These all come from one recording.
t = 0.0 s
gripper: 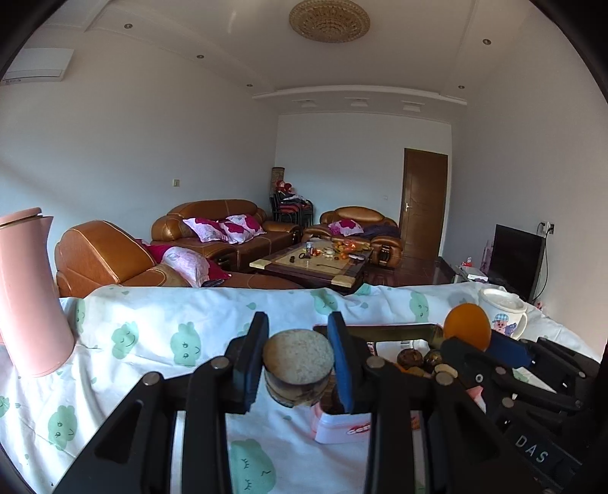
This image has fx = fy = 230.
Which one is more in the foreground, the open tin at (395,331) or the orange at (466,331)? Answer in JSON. {"result": "orange"}
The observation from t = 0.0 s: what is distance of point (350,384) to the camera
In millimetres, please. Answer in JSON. {"result_mm": 71}
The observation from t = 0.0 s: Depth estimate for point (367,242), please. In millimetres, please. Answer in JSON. {"result_mm": 3257}
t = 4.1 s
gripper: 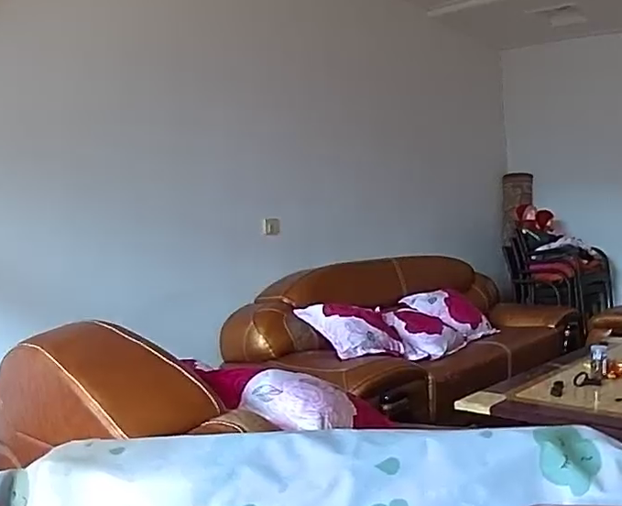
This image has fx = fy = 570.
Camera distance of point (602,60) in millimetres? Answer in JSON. {"result_mm": 4089}
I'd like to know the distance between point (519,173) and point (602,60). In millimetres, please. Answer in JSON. {"result_mm": 1263}
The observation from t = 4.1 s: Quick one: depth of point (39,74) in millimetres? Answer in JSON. {"result_mm": 2245}
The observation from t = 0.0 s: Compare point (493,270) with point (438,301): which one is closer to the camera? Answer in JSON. {"result": "point (438,301)"}
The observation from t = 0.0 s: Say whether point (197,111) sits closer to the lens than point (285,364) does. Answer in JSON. {"result": false}
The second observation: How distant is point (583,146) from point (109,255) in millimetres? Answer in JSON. {"result_mm": 3667}
